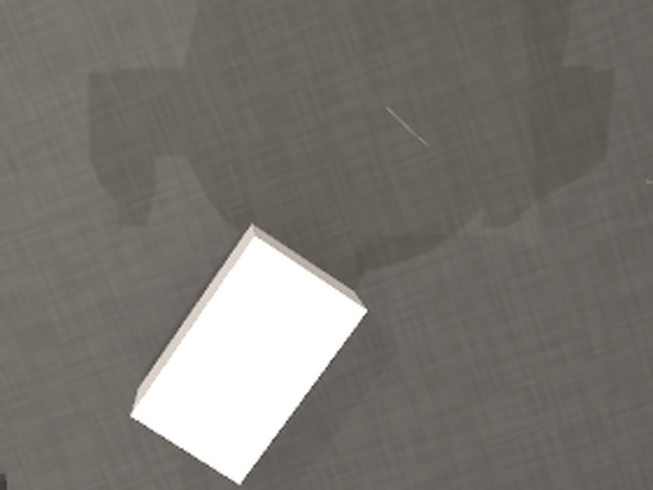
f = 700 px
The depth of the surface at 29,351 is 20.0 cm.
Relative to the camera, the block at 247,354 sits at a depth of 19.1 cm.
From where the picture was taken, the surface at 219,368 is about 19.0 cm away.
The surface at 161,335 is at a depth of 20.5 cm.
